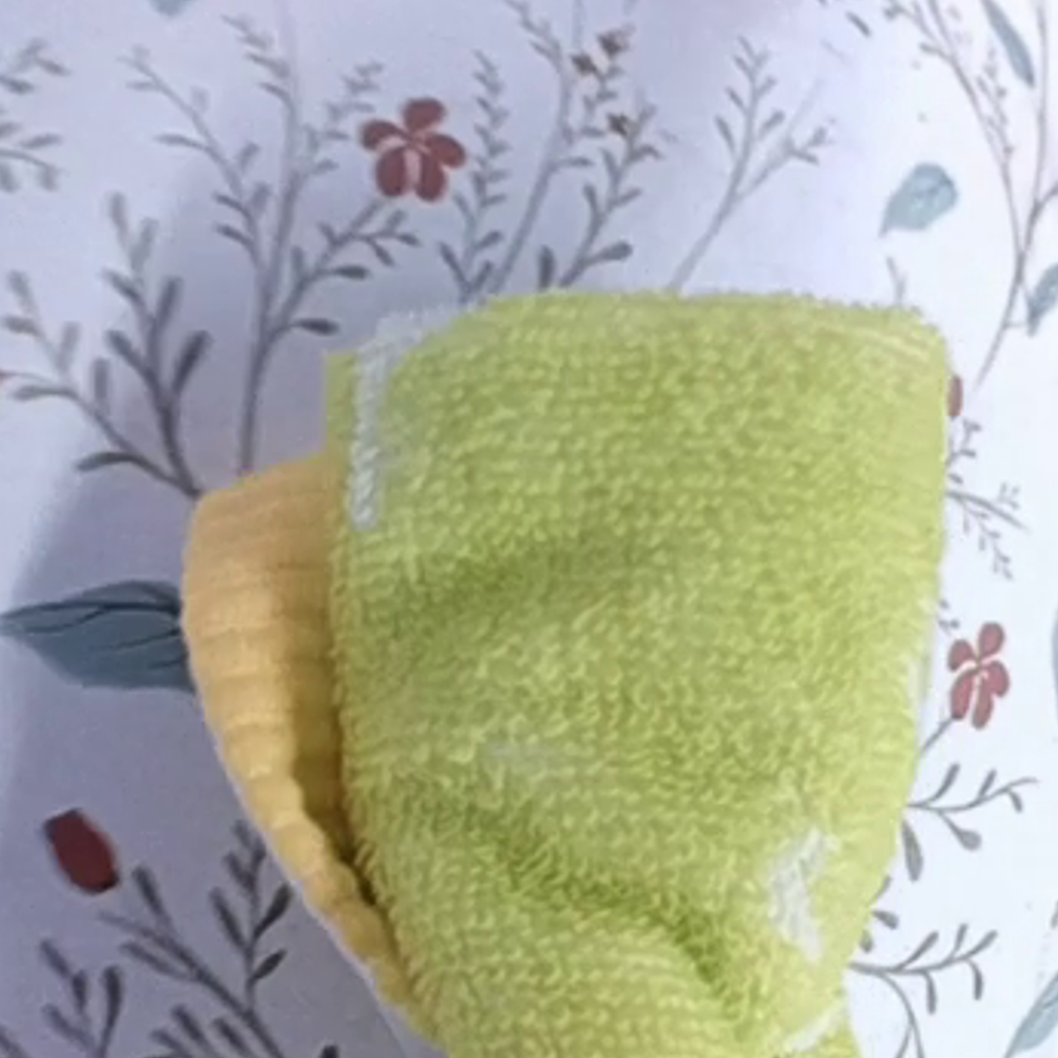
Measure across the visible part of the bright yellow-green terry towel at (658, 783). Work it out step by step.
True span ~ 5.4 cm
Edges: (232, 768), (908, 792)
Span in the image = sqrt((908 - 232)**2 + (792 - 768)**2) = 676 px
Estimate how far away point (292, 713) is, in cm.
8.1
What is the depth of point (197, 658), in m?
0.08
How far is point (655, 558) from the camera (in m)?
0.07
